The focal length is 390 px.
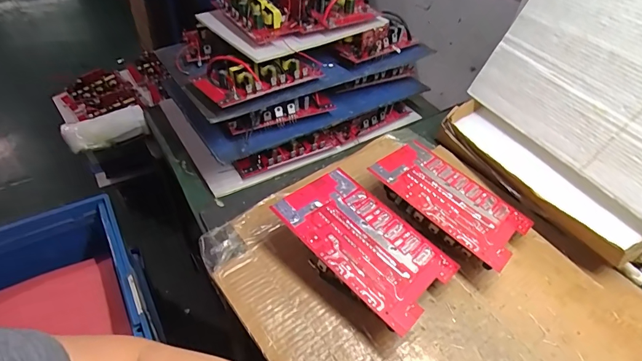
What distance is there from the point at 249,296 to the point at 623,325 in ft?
1.411

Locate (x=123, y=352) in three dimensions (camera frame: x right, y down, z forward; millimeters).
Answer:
(-141, 123, 280)

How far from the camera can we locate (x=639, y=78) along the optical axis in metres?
0.467

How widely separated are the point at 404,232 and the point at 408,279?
65mm

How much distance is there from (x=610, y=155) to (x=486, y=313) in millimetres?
256

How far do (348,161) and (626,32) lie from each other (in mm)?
383

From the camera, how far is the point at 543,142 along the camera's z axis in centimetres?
55.7

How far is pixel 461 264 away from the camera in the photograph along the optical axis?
1.586 ft

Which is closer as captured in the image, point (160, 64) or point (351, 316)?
point (351, 316)

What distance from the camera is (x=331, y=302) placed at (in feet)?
1.450

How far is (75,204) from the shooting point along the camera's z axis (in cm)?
72.2

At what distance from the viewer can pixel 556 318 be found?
0.452 m

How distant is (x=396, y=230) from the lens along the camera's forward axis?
480 millimetres

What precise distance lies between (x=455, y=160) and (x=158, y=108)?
59.8cm

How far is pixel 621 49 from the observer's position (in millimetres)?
480

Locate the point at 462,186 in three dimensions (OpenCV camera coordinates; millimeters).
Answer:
(195, 8, 539)

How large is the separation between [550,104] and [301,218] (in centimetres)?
38.8

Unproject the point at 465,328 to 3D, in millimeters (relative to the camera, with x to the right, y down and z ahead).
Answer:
(161, 166, 436)

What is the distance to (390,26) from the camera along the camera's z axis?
731 millimetres

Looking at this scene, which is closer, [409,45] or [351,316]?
[351,316]

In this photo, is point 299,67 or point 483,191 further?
point 299,67

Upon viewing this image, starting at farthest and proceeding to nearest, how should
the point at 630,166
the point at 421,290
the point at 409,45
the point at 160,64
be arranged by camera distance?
the point at 160,64 → the point at 409,45 → the point at 630,166 → the point at 421,290

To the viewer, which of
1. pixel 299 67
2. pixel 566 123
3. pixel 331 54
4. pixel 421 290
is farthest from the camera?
pixel 331 54
